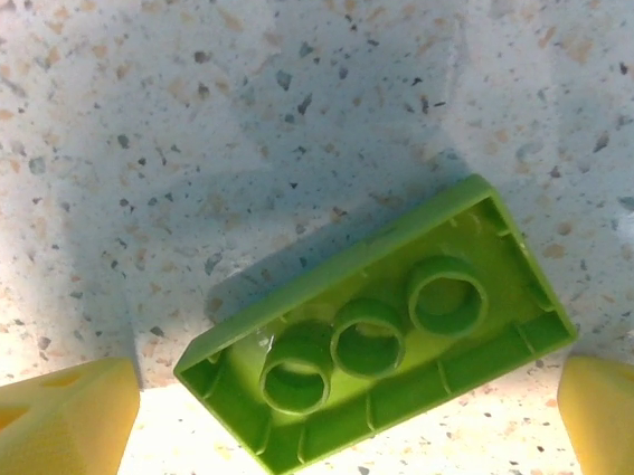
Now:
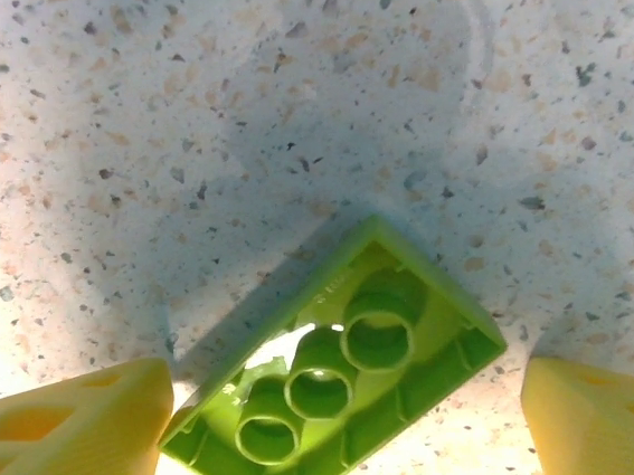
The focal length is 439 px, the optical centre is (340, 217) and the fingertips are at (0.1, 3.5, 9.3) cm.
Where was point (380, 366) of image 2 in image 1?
[439, 331]
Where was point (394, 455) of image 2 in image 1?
[407, 429]
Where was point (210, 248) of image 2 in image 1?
[292, 170]
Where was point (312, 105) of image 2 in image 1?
[454, 44]
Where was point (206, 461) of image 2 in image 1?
[218, 398]
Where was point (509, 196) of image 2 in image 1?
[612, 191]
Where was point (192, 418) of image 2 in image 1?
[222, 347]
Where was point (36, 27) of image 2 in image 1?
out of view
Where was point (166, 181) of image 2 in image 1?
[267, 84]
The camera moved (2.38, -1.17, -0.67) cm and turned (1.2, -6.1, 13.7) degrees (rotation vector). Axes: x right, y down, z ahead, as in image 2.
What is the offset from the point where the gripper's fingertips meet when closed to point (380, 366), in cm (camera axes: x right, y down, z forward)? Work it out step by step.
Match in image 1: (439, 331)
Lens distortion: small
With the camera's turn undone = (439, 331) rotated by (-1.2, 6.1, -13.7) degrees = (516, 311)
Disparity in x = 516 - 380 = 136 px
Pixels from centre = 516 - 340 = 176 px
Depth = (focal length * move right - pixels from centre * move ahead) / disparity = (439 * 2.38 - 176 * (-0.67)) / 136 = (1044.82 - (-117.92)) / 136 = 1162.74 / 136 = 8.5 cm
Right of the camera = (x - centre x) * depth / focal length = (380 - 340) * 8.5 / 439 = 0.8 cm
Down from the camera = (y - centre y) * depth / focal length = (366 - 217) * 8.5 / 439 = 2.9 cm
Offset = (right, down, depth) - fingertips = (0.8, 2.9, 8.5) - (0.1, 3.5, 9.3) = (0.7, -0.6, -0.8) cm
If I closed now, would that point be between the fingertips? yes
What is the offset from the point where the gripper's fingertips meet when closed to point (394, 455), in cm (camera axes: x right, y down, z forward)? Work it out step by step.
Match in image 1: (407, 429)
Lens distortion: small
With the camera's turn undone = (407, 429) rotated by (-1.2, 6.1, -13.7) degrees = (508, 418)
Disparity in x = 508 - 394 = 114 px
Pixels from centre = 508 - 340 = 168 px
Depth = (focal length * move right - pixels from centre * move ahead) / disparity = (439 * 2.38 - 168 * (-0.67)) / 114 = (1044.82 - (-112.56)) / 114 = 1157.38 / 114 = 10.2 cm
Right of the camera = (x - centre x) * depth / focal length = (394 - 340) * 10.2 / 439 = 1.3 cm
Down from the camera = (y - centre y) * depth / focal length = (455 - 217) * 10.2 / 439 = 5.5 cm
Offset = (right, down, depth) - fingertips = (1.3, 5.5, 10.2) - (0.1, 3.5, 9.3) = (1.2, 2.0, 0.9) cm
If I closed now, would that point be between the fingertips? no
